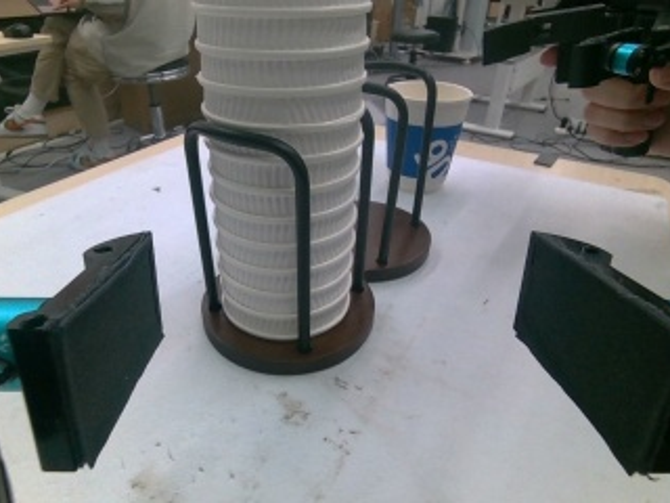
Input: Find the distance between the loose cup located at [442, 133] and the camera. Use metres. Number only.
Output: 0.41
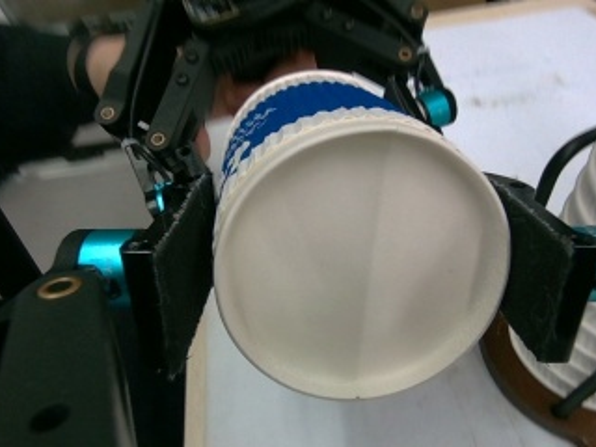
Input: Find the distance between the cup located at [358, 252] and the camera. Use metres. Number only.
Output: 0.08
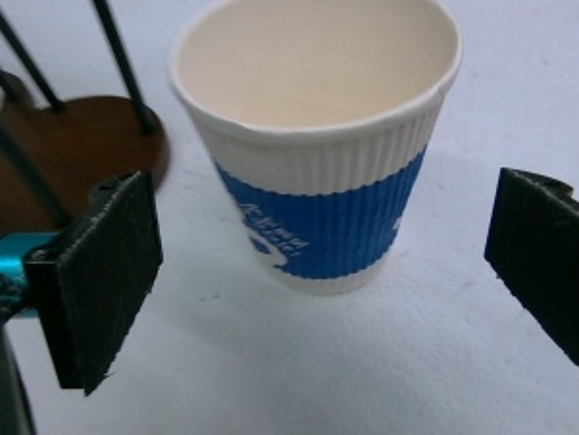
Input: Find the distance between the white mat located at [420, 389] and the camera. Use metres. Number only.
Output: 0.14
